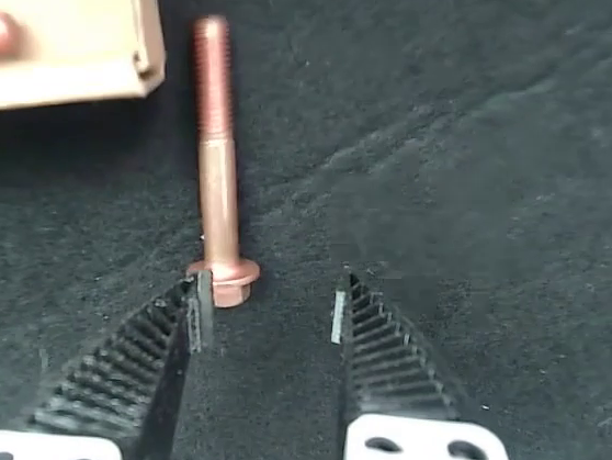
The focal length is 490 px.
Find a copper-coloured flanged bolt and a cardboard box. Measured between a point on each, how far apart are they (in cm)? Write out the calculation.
Copper-coloured flanged bolt: pixel (235, 272), depth: about 15.2 cm
Cardboard box: pixel (87, 17), depth: about 14.6 cm
Difference in the image plane: about 8.7 cm
Depth difference = 15.2 - 14.6 = 0.6 cm
Distance = sqrt(difference in the image plane^2 + depth difference^2) = sqrt(8.7^2 + 0.6^2) = 8.7 cm
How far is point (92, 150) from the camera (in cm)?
15.6
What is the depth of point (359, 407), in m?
0.09
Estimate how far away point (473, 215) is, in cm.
15.8
